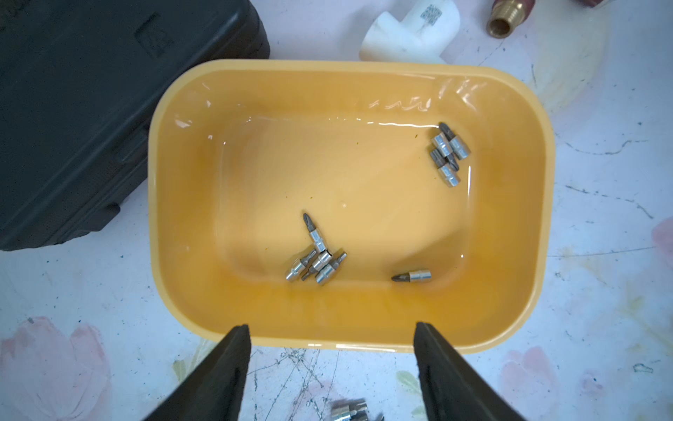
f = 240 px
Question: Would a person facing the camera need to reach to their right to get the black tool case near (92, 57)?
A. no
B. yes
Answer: B

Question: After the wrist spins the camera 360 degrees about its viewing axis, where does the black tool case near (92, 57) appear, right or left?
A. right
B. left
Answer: B

